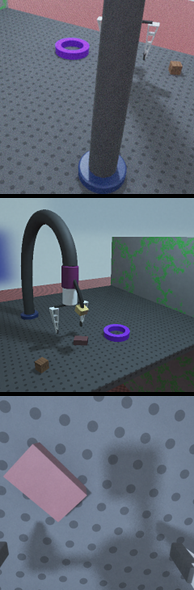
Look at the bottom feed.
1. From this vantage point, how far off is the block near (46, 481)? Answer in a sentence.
Along the camera's viewing axis, the block near (46, 481) is 13.2 cm out.
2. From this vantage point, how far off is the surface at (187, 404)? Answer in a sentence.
Along the camera's viewing axis, the surface at (187, 404) is 14.4 cm out.
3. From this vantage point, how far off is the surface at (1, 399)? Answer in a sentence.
Along the camera's viewing axis, the surface at (1, 399) is 13.0 cm out.
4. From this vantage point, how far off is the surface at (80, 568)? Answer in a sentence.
Along the camera's viewing axis, the surface at (80, 568) is 19.0 cm out.
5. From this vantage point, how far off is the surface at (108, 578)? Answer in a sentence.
Along the camera's viewing axis, the surface at (108, 578) is 19.7 cm out.
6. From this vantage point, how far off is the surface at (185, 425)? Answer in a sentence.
Along the camera's viewing axis, the surface at (185, 425) is 15.0 cm out.
